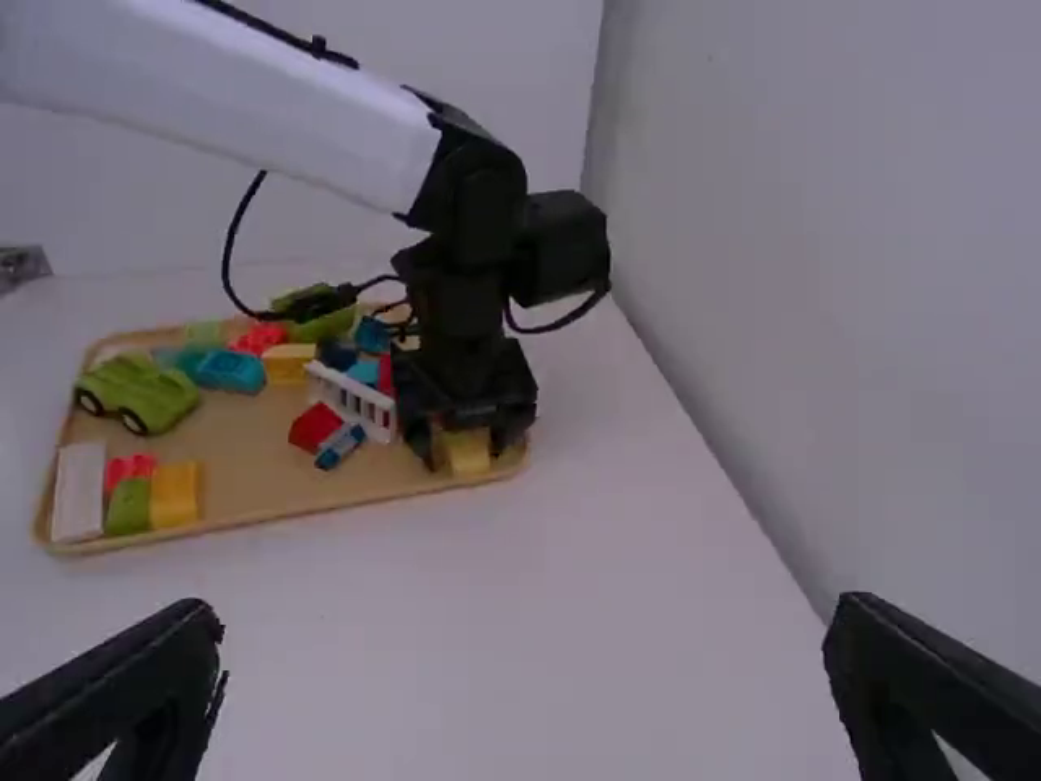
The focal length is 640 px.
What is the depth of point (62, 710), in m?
0.064
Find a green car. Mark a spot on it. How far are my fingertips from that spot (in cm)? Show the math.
Where the fingertips would meet: pixel (527, 632), depth ≈ 9.5 cm
Green car: pixel (150, 397), depth ≈ 54.4 cm
Forward = object depth − fingertip depth = 54.4 − 9.5 = 44.9 cm
Right of the fingertips ≈ -32.0 cm
Down from the fingertips ≈ -3.5 cm
Total distance = √(forward² + right² + down²) = √(44.9² + (-32.0)² + (-3.5)²) = 55.2 cm
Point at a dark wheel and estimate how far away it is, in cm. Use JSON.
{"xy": [88, 402], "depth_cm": 54.6}
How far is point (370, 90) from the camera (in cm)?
30.1
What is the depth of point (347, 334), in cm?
64.2
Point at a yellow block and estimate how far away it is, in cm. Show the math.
Position in the image: (174, 480)
Edge pixels: (150, 496), (197, 496)
Apparent span = 197 − 150 = 47 px
Physical span ≈ 3.4 cm
Depth = focal length × physical span / apparent span = 640 × 3.4 / 47 = 46.3 cm
